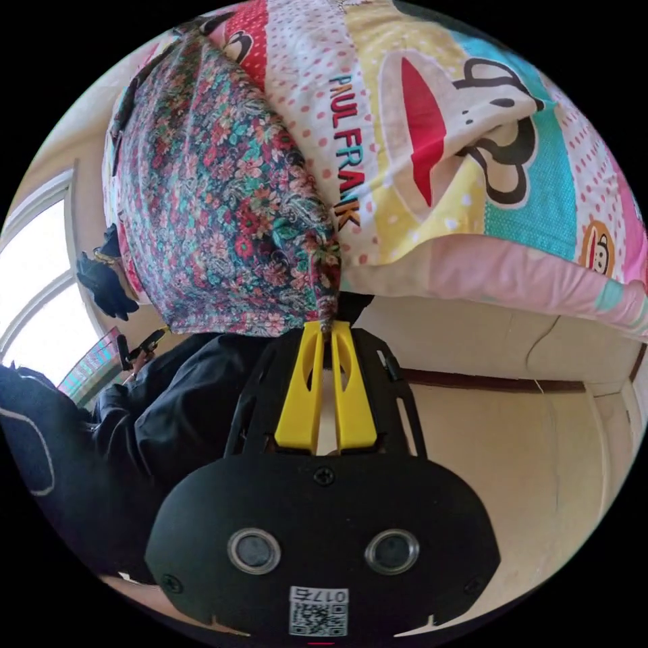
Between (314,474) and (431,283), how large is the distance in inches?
5.35

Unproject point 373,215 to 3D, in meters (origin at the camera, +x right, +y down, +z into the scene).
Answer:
(0.032, -0.074, 0.106)

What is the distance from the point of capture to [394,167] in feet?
0.28

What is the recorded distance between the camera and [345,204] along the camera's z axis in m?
0.11

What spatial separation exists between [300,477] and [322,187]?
0.16m

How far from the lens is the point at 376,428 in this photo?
2.45 inches

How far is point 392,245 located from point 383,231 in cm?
1.1

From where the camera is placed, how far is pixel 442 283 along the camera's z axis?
0.395ft

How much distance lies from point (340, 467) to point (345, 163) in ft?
0.53

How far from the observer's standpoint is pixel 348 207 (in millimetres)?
110

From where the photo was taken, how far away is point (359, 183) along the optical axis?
0.10m

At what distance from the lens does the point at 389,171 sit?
8.8cm

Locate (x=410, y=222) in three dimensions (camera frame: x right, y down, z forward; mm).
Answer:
(54, -68, 100)

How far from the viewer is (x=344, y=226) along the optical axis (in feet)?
0.38

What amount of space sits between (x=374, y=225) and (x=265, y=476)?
13.8 cm

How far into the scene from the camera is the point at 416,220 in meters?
0.10

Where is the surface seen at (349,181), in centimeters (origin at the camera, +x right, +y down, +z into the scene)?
(1.7, -9.9, 10.2)

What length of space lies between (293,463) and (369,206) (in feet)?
0.45
